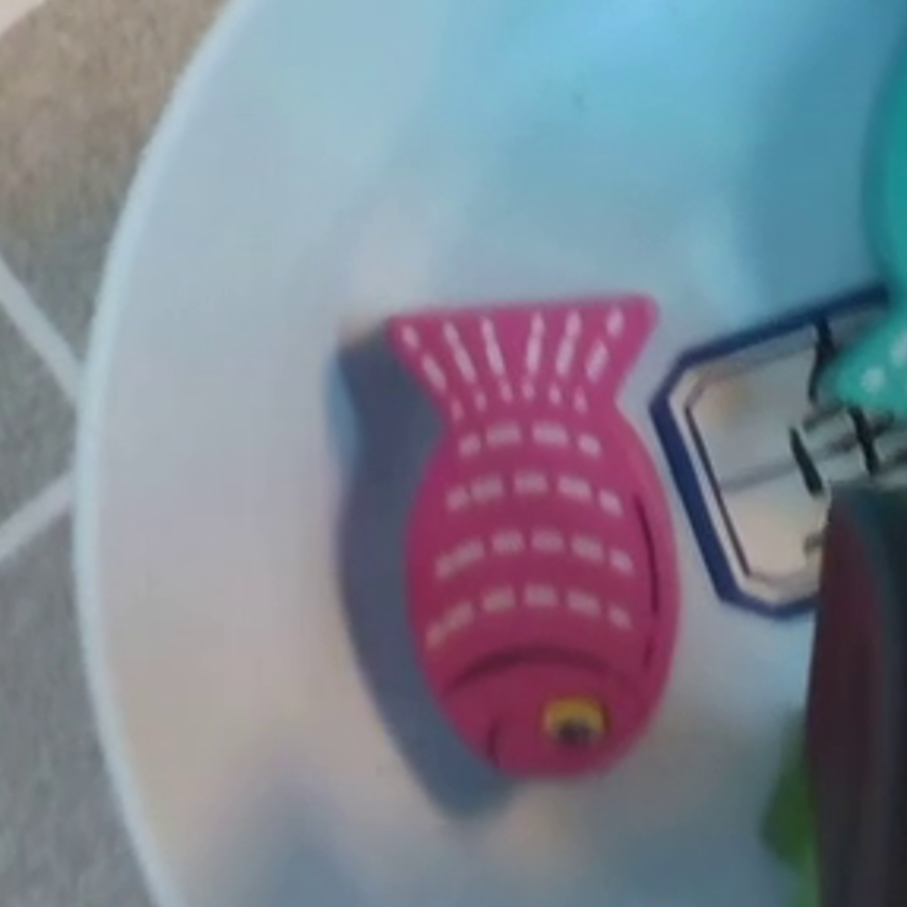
1. How wide does the hand have to open to take the pink fish? (in mm) No need to be exact. Don't use digits.
Twenty-three millimetres
2. Estimate the distance from the camera to the pink fish. (in mm) No need to be exact. Don't use digits.
One hundred sixty-one millimetres
3. depth of the bowl at pixel 570,52
(in mm) No need to be exact. Don't use digits.
One hundred seventy-four millimetres
4. Give the true size of the pink fish along its longest axis. (in mm) No need to be exact. Don't use digits.
Thirty-nine millimetres
